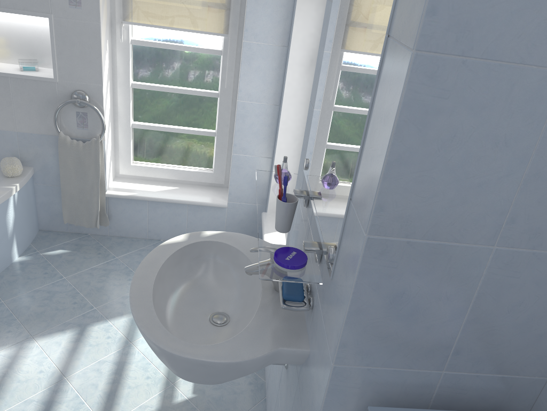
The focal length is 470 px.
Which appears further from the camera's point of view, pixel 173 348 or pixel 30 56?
pixel 30 56

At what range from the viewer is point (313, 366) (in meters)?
1.22

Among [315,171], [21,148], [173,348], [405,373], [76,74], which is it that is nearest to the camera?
[405,373]

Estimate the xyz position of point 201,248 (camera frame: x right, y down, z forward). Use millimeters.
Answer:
(-261, 155, 1705)

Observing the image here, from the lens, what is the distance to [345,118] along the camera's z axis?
1099mm

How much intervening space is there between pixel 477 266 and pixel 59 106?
8.09 feet

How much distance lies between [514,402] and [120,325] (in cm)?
189

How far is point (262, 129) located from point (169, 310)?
156 centimetres

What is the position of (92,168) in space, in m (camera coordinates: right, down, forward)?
(-1.08, -0.22, 2.82)

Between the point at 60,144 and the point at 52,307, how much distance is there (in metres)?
0.93

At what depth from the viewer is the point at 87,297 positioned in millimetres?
2587

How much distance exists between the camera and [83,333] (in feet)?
7.72

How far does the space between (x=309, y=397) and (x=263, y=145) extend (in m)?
1.87

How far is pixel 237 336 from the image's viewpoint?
130cm

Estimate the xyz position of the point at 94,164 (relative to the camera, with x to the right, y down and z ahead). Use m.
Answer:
(-1.06, -0.25, 2.81)

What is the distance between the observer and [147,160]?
3.12 m

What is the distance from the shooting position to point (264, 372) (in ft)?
7.49

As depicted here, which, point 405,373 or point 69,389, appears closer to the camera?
point 405,373

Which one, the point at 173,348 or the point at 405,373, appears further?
the point at 173,348

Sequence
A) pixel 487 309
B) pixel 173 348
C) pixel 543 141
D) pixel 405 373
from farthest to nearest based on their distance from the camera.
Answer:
pixel 173 348, pixel 405 373, pixel 487 309, pixel 543 141

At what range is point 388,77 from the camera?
83cm

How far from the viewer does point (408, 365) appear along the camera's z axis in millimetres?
1046

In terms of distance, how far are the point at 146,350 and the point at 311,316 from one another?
130 cm
